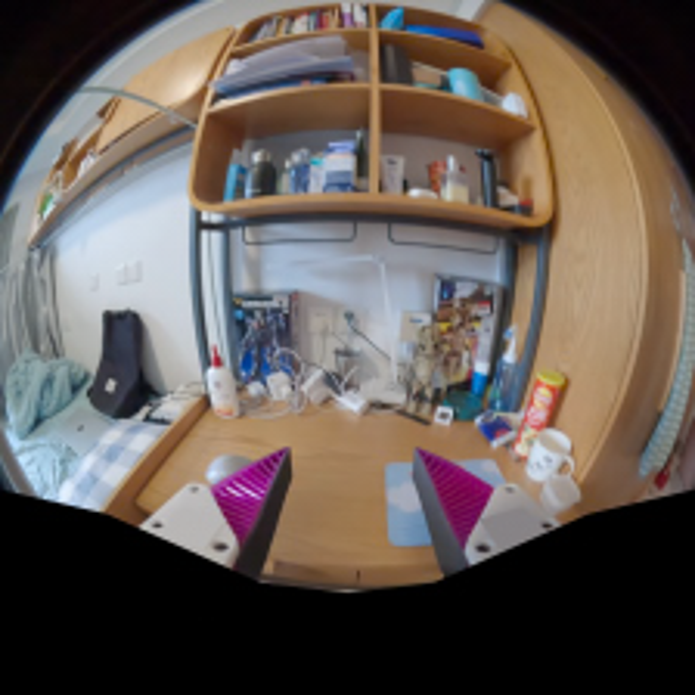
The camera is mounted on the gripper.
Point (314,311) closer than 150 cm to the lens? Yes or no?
yes
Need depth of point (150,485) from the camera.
39.7 cm
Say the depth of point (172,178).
71.1 cm
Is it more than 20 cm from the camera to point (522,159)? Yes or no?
yes
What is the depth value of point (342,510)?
42.1 cm
